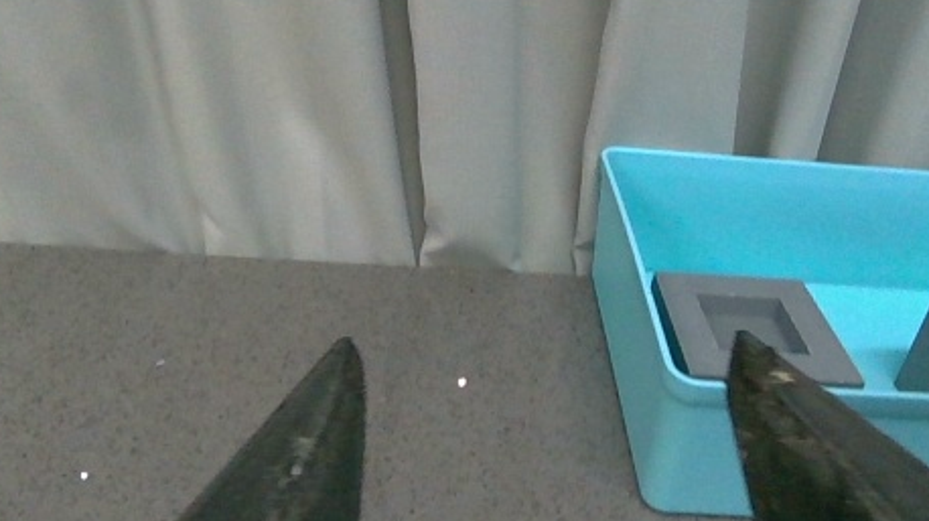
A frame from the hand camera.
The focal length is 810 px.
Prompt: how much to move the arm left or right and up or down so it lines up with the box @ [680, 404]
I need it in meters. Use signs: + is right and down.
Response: [+0.095, +0.199]

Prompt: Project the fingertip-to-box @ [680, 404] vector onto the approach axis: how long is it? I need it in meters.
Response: 0.203

